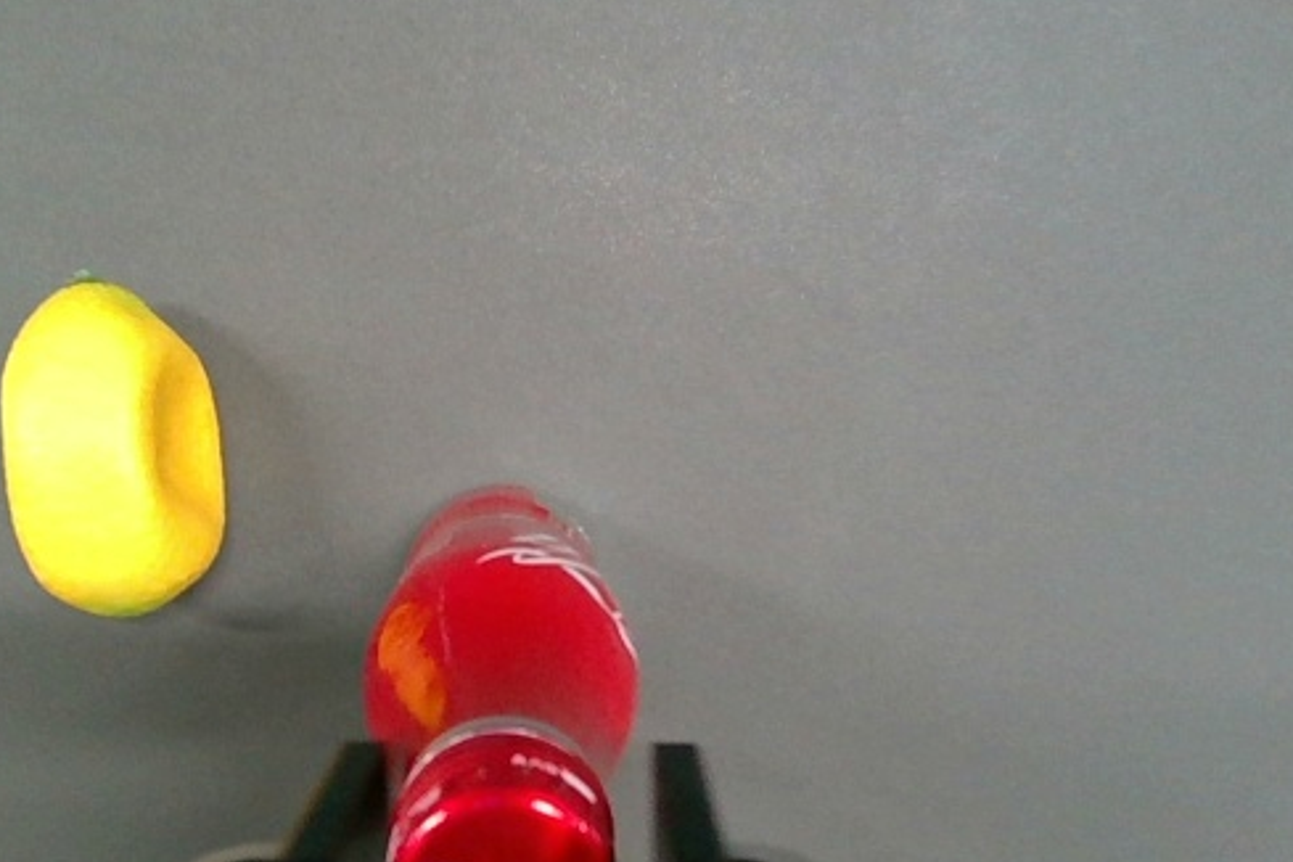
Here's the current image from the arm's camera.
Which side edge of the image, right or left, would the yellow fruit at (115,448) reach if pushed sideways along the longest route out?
right
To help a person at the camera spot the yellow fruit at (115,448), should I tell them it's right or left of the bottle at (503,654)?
left
